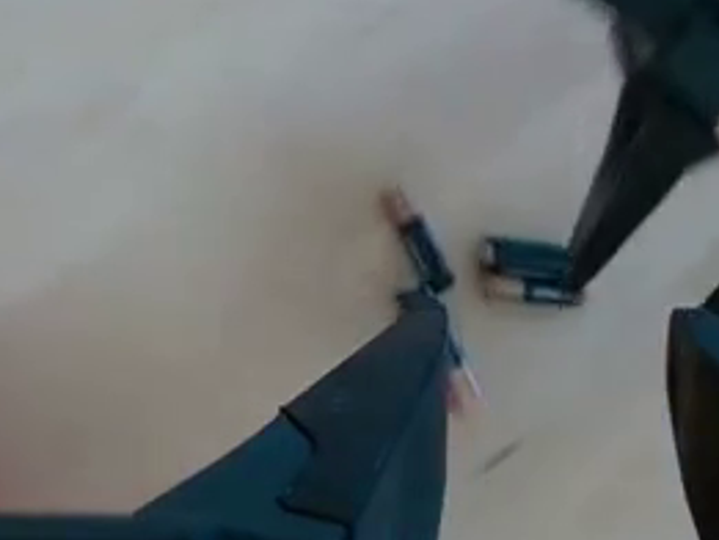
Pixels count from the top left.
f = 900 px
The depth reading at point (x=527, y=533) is 13 inches.
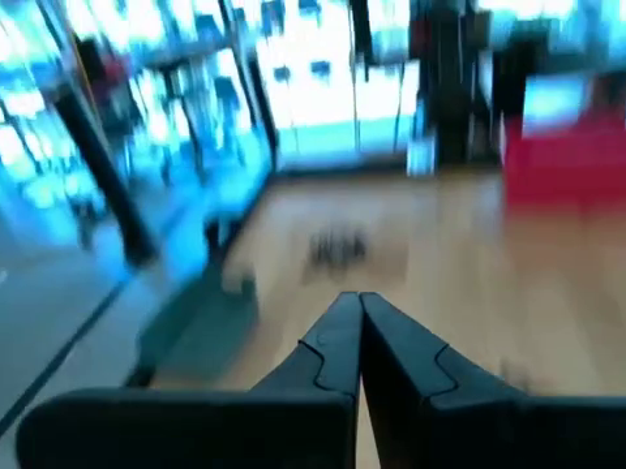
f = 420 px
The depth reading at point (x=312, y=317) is 21 inches.
